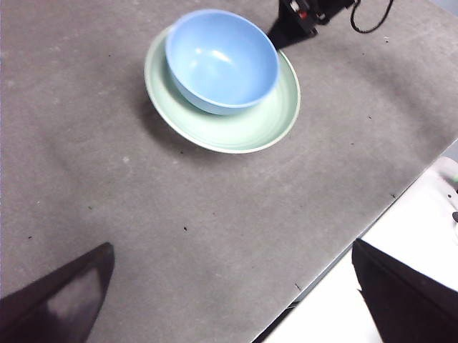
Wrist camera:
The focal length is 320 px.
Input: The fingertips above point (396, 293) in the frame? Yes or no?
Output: yes
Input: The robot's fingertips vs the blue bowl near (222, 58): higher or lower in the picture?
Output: lower
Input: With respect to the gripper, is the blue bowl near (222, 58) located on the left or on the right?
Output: left
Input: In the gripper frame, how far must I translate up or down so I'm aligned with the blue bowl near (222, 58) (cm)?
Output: 5.9 cm up
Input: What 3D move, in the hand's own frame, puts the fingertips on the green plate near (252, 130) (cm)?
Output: 2.5 cm right, 3.7 cm down, 35.7 cm forward
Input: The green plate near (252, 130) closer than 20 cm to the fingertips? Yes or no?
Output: no
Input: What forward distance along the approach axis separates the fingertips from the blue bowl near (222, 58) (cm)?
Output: 40.5 cm
